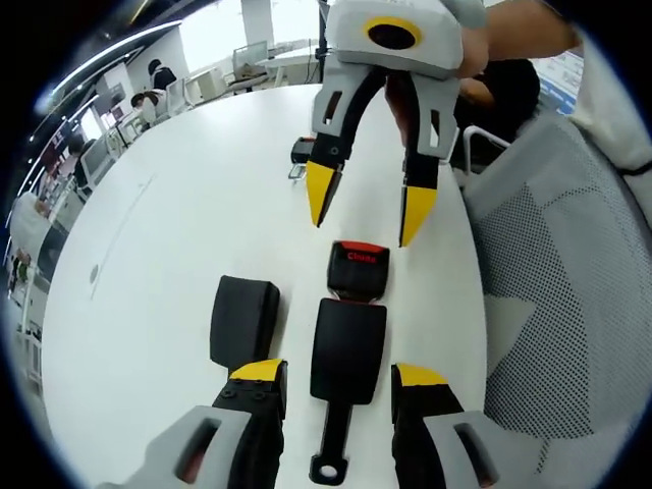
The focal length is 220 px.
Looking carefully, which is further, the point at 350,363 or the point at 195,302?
the point at 195,302

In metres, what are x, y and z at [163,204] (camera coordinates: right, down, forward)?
(-0.281, -0.091, 0.261)

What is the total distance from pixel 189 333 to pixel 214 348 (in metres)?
0.06

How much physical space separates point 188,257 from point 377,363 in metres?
0.23

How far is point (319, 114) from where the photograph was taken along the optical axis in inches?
5.07

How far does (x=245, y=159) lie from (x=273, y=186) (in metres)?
0.10

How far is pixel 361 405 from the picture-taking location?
14.3 cm

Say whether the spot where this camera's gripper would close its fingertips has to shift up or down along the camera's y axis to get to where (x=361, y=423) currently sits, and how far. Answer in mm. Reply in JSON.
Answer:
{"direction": "down", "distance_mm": 72}

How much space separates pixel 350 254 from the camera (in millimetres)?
175

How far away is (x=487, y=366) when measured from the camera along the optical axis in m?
0.16

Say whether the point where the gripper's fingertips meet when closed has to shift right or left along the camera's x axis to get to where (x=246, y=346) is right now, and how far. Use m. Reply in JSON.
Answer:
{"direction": "left", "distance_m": 0.071}

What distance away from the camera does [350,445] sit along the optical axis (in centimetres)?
12.5

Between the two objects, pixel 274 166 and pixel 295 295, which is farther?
pixel 274 166

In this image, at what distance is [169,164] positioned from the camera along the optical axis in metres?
0.32

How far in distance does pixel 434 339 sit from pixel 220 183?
32.9 centimetres

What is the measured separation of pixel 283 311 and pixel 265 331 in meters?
0.03

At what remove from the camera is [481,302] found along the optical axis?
0.18 m

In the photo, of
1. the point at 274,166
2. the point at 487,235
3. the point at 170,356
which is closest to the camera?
the point at 170,356

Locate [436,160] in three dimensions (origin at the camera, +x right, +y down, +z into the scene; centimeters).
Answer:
(6.9, -6.8, 12.4)

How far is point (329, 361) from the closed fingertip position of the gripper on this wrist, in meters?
0.03

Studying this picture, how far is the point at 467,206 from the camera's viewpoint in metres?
0.25

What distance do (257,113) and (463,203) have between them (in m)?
0.47

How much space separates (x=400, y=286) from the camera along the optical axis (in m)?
0.19

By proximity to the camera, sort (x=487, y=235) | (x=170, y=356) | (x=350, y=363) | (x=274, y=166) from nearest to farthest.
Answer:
1. (x=350, y=363)
2. (x=170, y=356)
3. (x=487, y=235)
4. (x=274, y=166)

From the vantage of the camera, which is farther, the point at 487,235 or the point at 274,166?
the point at 274,166

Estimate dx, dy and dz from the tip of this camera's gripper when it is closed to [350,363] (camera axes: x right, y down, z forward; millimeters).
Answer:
(7, 12, 20)

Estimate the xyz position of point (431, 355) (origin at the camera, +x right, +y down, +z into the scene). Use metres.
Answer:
(0.083, 0.082, 0.160)
